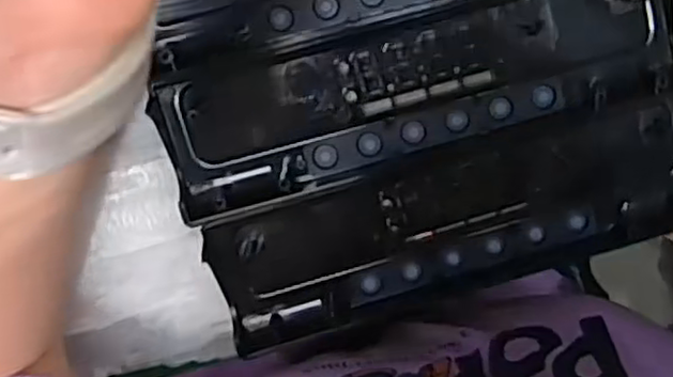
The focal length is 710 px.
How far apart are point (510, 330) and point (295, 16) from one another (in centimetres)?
17.2

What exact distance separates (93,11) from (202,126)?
0.639 feet

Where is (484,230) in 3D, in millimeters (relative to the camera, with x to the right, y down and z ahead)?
(75, 21, 356)

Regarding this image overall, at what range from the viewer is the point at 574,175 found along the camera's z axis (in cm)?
34.8

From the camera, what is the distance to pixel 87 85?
155 mm

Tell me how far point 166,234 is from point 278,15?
0.12 meters

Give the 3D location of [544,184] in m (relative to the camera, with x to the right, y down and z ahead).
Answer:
(0.104, -0.002, 0.350)

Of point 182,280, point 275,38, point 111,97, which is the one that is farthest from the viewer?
point 182,280

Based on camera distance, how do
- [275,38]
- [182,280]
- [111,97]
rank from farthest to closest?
[182,280] > [275,38] > [111,97]

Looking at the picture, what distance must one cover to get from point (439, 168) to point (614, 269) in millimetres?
1000

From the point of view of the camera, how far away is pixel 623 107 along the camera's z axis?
33.8 centimetres

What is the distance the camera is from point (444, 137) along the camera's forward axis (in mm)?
340

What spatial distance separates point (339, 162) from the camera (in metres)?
0.34

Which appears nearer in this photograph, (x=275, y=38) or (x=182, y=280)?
(x=275, y=38)

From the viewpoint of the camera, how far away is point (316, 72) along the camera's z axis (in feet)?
1.09

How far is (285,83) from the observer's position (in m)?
0.33

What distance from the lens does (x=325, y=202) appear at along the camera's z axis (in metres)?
0.35

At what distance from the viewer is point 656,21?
1.069 ft

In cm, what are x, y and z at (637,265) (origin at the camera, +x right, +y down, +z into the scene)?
(52.3, 13.4, 121.1)

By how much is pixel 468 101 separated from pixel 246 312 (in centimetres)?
14.9

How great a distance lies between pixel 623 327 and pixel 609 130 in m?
0.10

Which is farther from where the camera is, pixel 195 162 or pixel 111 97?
pixel 195 162

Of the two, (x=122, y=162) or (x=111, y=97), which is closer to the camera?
(x=111, y=97)
